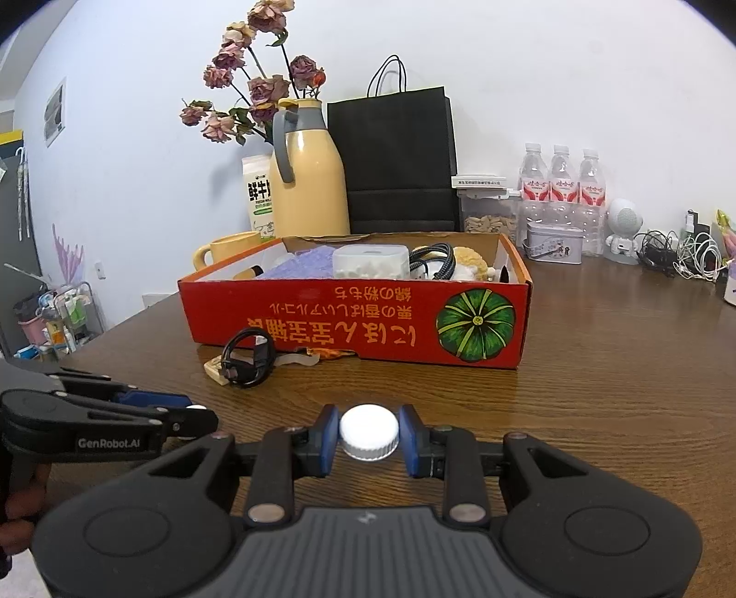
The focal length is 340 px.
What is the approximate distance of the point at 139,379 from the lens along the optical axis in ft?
0.94

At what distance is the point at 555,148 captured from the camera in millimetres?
550

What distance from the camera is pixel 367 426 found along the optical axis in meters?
0.13

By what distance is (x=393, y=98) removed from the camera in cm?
54.6

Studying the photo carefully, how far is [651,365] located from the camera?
0.760ft

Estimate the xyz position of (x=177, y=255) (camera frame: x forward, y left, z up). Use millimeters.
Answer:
(1048, 671, 270)

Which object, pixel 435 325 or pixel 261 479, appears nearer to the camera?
pixel 261 479

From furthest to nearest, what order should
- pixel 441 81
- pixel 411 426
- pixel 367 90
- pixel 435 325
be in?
pixel 367 90 > pixel 441 81 > pixel 435 325 > pixel 411 426

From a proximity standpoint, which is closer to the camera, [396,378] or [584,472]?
[584,472]

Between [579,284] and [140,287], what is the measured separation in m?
1.49

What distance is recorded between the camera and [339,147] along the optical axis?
63.3 centimetres

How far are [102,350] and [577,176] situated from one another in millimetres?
883

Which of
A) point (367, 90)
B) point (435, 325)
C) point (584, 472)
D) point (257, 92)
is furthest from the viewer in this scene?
point (367, 90)

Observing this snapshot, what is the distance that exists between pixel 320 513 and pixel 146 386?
0.30 m

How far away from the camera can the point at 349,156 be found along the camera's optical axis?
63.2 centimetres

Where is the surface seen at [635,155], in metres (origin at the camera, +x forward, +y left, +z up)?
(0.492, -0.571, 0.380)

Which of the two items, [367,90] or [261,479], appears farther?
[367,90]

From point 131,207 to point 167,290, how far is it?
0.38m

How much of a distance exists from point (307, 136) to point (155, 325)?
1.285 feet

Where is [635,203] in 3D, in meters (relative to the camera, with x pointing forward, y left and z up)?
(0.539, -0.583, 0.282)

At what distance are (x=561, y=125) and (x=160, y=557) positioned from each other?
0.81 m

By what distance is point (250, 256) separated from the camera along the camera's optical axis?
0.43 m

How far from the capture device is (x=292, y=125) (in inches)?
19.81
